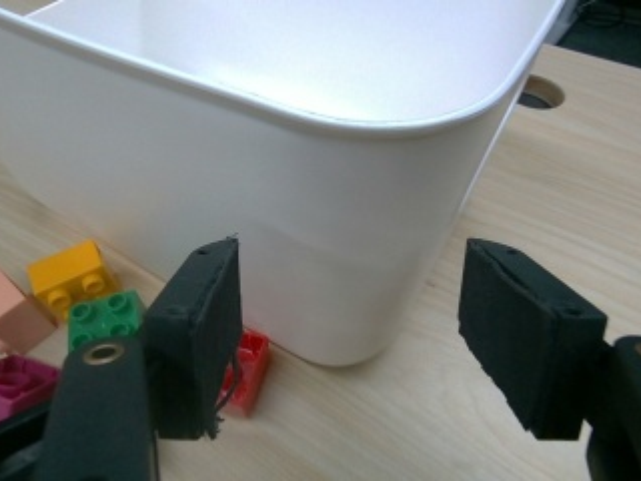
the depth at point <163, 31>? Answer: 30.9cm
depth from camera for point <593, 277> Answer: 24.3cm
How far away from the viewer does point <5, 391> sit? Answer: 17.5cm
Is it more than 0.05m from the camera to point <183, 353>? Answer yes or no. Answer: yes
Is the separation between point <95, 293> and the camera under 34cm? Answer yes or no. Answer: yes
